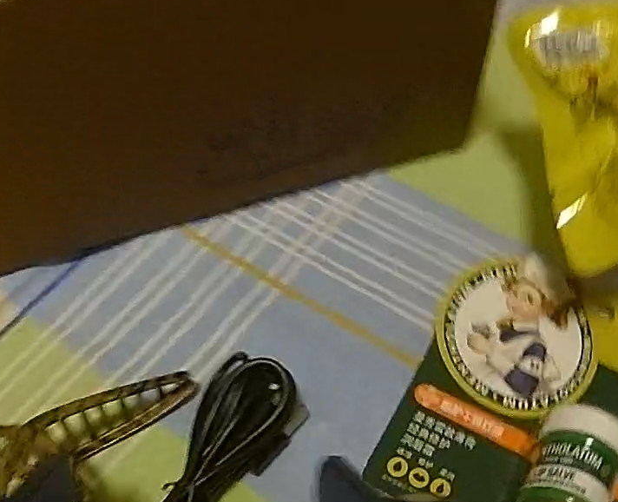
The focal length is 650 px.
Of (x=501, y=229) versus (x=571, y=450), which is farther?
(x=501, y=229)

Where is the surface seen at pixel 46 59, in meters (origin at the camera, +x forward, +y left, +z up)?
(0.180, 0.078, 0.060)

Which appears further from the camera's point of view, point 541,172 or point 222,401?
point 541,172

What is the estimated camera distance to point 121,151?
0.725 feet

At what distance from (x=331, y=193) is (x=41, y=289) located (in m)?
0.127

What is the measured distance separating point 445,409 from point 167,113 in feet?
0.455

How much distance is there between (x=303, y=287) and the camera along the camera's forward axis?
0.246m

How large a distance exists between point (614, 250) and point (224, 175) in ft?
0.481

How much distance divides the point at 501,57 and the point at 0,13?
271mm

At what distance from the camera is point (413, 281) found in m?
0.248

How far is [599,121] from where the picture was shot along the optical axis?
0.203 meters

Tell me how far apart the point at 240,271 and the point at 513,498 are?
0.131 m

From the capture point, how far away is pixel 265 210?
0.269 metres

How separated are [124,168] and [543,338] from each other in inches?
6.58

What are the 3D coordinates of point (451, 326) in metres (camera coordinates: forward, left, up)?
(0.234, -0.053, -0.027)

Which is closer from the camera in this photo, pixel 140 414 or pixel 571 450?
pixel 571 450

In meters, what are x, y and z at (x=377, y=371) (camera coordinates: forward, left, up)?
(0.224, -0.024, -0.041)

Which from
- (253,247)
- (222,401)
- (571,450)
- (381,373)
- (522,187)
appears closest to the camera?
(571,450)

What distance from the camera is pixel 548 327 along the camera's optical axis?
0.233 meters

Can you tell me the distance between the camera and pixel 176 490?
0.177 m

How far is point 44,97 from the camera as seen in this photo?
190mm

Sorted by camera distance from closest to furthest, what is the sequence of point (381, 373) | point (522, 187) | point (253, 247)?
point (381, 373) < point (253, 247) < point (522, 187)

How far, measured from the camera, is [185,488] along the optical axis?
177 mm
